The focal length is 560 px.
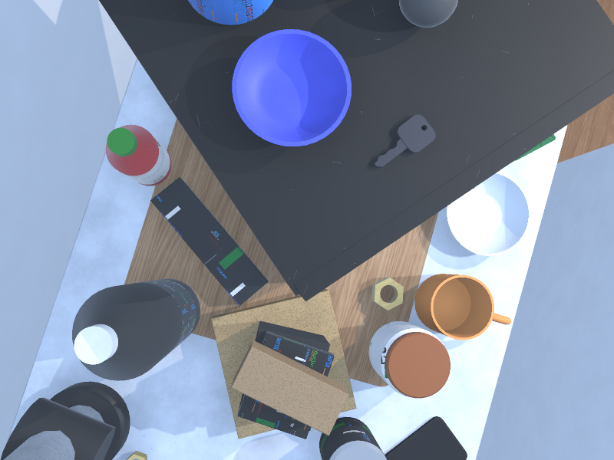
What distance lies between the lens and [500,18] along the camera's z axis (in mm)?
399

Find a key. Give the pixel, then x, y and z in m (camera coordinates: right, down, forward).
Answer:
(410, 139), at (0.071, -0.063, 0.386)

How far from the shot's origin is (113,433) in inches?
26.15

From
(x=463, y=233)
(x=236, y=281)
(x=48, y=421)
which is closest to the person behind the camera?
(x=48, y=421)

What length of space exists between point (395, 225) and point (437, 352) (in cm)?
32.4

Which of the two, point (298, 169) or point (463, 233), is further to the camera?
point (463, 233)

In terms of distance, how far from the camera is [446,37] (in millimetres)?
396

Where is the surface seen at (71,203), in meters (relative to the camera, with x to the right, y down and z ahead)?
(-0.484, -0.054, 1.146)

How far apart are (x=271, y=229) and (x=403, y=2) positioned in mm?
175

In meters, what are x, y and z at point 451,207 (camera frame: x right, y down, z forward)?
(0.198, -0.031, 0.764)

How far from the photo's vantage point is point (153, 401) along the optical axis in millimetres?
743

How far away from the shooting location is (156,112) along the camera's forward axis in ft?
2.51

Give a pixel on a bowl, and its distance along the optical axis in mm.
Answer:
[292, 87], 382 mm

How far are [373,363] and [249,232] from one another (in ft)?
0.79

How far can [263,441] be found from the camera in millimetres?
748

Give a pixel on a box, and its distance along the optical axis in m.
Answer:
(290, 388), 0.565 m

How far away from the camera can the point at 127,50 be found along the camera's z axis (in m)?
1.19

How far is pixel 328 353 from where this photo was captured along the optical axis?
62.4 cm

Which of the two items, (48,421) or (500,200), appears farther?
(500,200)

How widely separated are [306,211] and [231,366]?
1.294 feet
